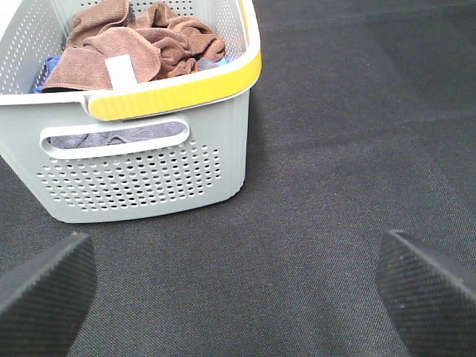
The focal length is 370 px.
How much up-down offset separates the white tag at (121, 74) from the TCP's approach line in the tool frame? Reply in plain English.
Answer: Jog 1.9cm up.
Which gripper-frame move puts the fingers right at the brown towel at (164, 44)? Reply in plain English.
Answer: 8.3cm left, 4.7cm up and 37.7cm forward, gripper frame.
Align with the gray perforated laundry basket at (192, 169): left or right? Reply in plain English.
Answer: From what I can see, left.
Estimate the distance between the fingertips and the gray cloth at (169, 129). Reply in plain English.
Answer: That's about 28.1cm.
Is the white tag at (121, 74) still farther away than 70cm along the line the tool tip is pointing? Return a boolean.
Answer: false
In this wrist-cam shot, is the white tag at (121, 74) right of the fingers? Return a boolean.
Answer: false
